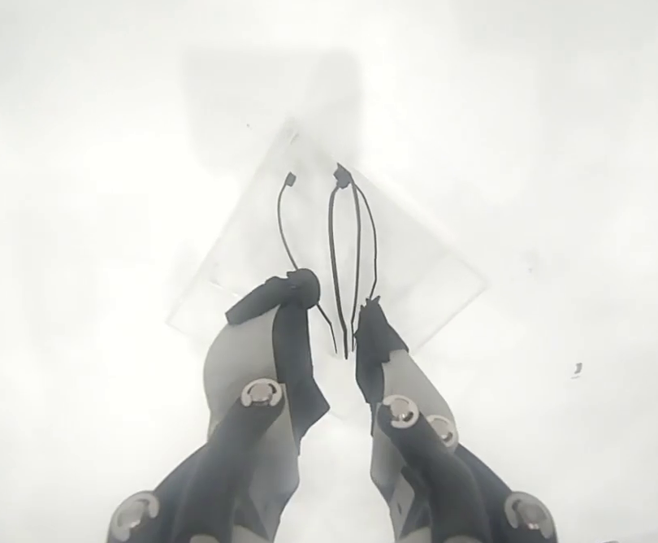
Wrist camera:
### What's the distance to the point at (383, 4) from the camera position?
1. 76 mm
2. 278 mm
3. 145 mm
3.

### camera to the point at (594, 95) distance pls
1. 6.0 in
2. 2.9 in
1.

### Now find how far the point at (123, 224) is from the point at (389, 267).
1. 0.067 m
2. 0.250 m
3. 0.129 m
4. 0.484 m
3.

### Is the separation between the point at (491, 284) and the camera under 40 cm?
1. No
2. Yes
2.

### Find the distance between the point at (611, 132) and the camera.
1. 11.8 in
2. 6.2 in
2.

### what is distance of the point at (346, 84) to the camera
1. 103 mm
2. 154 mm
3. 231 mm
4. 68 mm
2.

